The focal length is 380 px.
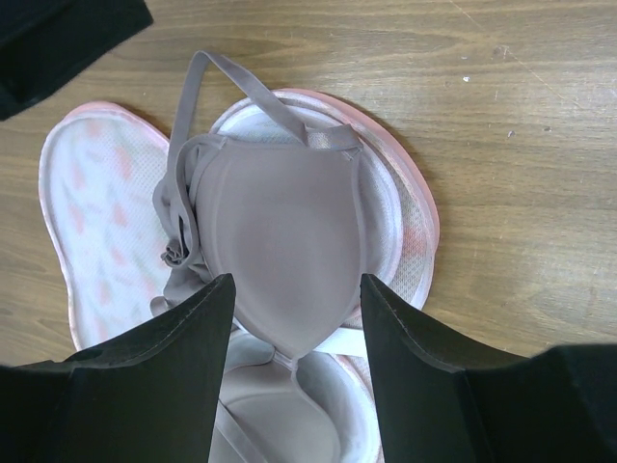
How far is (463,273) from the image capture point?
0.232m

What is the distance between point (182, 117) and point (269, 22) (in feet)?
0.306

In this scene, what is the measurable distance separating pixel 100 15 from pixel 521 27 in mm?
203

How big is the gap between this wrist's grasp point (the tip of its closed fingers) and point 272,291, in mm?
105

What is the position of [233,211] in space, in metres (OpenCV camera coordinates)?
(-0.049, -0.014, 0.242)

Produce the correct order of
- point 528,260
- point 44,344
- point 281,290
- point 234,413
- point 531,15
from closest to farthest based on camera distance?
point 531,15
point 528,260
point 281,290
point 234,413
point 44,344

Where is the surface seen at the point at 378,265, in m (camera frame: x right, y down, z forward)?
(0.040, 0.019, 0.224)

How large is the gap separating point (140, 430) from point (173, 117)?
26.4 centimetres

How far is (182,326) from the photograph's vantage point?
0.305 feet

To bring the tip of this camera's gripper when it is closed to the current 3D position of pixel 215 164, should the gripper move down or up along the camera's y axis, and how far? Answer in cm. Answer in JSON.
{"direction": "up", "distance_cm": 6.4}

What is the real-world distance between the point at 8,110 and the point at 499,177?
0.237m

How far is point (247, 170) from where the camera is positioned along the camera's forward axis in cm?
23.0

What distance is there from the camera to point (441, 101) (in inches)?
8.35

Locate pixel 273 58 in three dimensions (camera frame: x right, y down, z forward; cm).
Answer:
(-2.5, -11.4, 24.5)

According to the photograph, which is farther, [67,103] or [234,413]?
[67,103]

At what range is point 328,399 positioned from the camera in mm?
272

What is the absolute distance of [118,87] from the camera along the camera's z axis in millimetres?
304

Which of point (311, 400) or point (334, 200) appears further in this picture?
point (311, 400)

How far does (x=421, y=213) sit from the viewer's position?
20.7 cm

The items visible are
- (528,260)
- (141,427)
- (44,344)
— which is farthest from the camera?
(44,344)

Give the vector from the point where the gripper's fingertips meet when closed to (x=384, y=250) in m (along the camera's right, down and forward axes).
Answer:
(0.048, -0.010, 0.071)

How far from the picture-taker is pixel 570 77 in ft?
0.610

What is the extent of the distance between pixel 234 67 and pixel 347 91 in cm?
8.1

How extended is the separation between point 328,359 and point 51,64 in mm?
234

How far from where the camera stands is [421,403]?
0.221 feet

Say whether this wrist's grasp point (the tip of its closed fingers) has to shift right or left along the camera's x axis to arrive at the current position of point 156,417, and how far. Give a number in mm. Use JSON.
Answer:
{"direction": "left", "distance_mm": 25}
